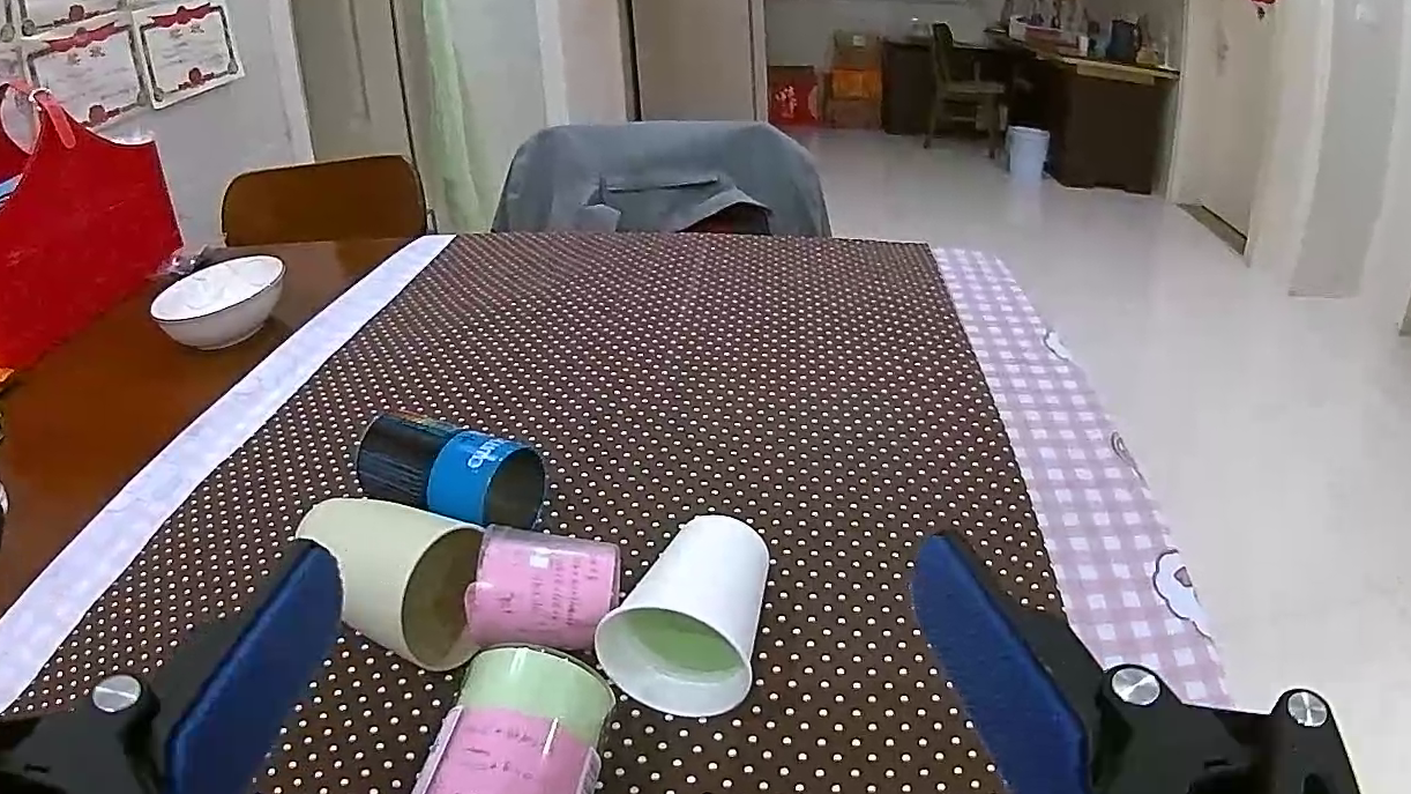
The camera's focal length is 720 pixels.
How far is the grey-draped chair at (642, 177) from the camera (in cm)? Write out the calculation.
Physical size ≈ 49.1 cm
Endpoints: (506, 176), (820, 179)
Size in the image = √((820 − 506)² + (179 − 176)²) = 314 px
Depth = focal length × physical size ÷ size in the image = 720 × 49.1 ÷ 314 = 112.6 cm
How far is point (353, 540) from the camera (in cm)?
33.2
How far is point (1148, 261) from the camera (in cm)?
248.6
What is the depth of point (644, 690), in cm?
31.4
